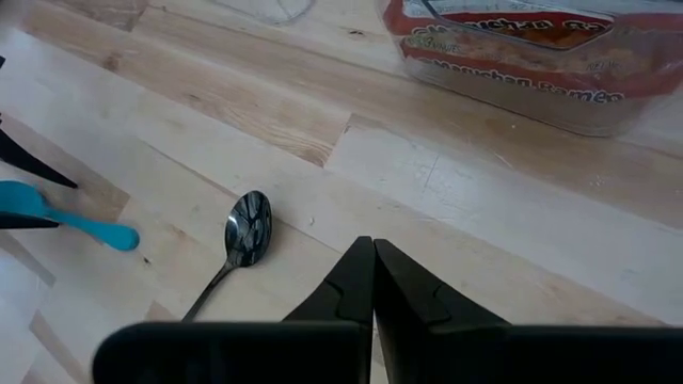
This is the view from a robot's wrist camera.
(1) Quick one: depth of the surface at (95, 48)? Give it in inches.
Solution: I'd estimate 14.0 in.
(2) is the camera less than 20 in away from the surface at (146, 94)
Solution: Yes.
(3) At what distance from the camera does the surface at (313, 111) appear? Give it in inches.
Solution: Approximately 9.9 in.
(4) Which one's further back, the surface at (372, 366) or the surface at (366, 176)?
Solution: The surface at (366, 176), I'd say.
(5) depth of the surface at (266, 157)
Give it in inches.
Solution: About 10.0 in from the camera.
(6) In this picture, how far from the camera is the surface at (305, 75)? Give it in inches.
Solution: I'd say 10.3 in.
